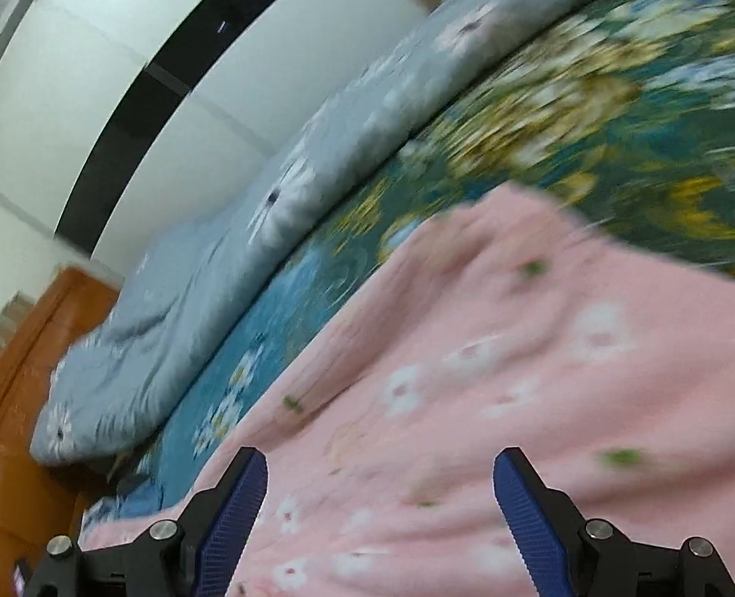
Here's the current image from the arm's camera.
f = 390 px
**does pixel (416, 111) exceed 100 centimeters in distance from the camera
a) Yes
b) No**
b)

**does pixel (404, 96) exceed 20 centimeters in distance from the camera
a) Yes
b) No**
a)

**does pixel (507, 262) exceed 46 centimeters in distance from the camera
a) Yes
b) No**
b)

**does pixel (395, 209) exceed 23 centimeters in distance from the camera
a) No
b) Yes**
b)

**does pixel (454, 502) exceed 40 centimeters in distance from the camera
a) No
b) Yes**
a)

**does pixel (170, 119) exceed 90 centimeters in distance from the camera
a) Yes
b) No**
a)

